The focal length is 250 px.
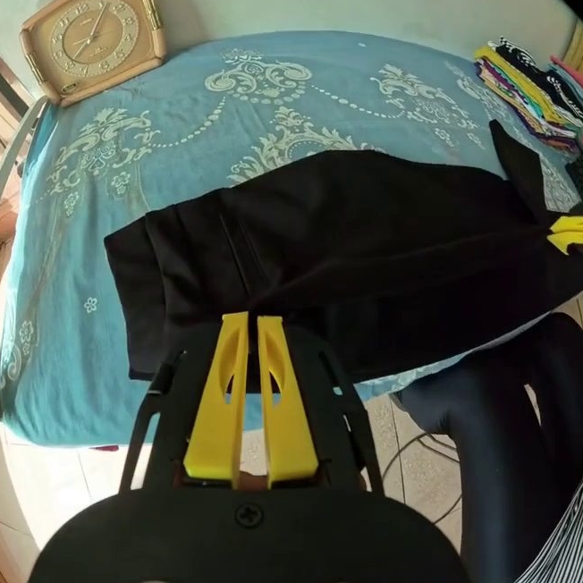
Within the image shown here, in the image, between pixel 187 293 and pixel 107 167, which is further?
pixel 107 167

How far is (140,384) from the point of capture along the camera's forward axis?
1.357 feet

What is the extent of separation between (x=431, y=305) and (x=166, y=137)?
0.80 meters

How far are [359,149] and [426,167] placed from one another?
0.19m

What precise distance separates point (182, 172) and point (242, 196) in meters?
0.20

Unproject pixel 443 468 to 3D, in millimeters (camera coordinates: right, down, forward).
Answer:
(1124, 1148, 1305)

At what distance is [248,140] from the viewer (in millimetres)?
615

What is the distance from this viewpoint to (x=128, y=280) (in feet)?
1.34

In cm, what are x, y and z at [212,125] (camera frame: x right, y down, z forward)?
(-20.8, -49.3, 63.2)

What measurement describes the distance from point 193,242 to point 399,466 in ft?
5.65

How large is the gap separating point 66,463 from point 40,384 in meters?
1.53

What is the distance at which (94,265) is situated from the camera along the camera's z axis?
1.570 feet

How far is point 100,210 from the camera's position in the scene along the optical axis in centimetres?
52.5

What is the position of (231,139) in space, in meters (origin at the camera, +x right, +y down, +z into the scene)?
(-0.148, -0.422, 0.614)

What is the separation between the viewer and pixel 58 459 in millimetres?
1017

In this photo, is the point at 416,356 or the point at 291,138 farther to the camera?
the point at 291,138

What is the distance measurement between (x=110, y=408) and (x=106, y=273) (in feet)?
1.01

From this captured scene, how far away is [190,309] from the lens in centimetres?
39.5

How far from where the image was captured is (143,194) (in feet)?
1.79

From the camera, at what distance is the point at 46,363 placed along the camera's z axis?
0.40 m

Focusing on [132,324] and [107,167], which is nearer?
[132,324]
